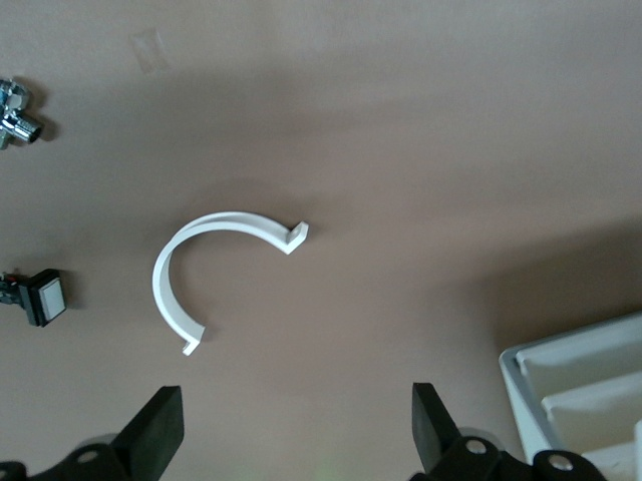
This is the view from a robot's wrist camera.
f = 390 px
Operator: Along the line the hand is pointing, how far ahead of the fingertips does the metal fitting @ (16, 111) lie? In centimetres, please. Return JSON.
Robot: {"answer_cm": 16.2}
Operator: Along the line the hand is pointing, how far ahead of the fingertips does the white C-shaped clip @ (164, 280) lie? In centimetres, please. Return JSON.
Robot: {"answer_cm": 22.8}
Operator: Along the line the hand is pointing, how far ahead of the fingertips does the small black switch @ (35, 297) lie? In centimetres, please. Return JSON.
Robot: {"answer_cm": 20.9}
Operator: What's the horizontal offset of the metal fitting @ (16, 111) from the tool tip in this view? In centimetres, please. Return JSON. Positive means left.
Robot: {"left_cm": 23.9}
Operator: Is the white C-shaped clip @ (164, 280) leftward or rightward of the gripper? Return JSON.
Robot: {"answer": "left"}
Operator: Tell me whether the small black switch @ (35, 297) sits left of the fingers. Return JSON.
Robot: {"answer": true}
